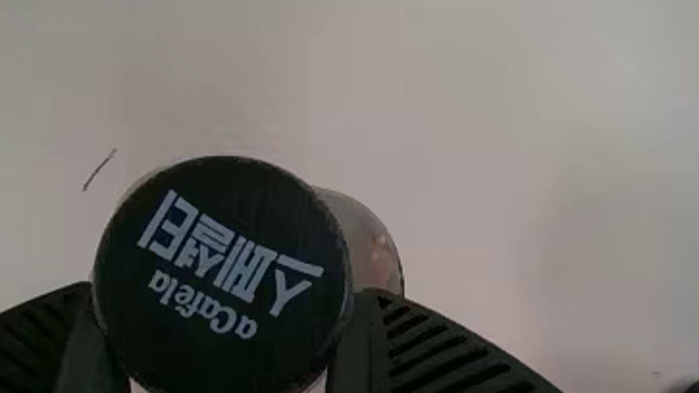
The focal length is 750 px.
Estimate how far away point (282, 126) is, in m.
0.324
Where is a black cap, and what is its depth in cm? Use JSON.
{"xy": [222, 278], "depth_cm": 10.9}
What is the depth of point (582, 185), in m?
0.321
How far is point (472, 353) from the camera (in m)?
0.105
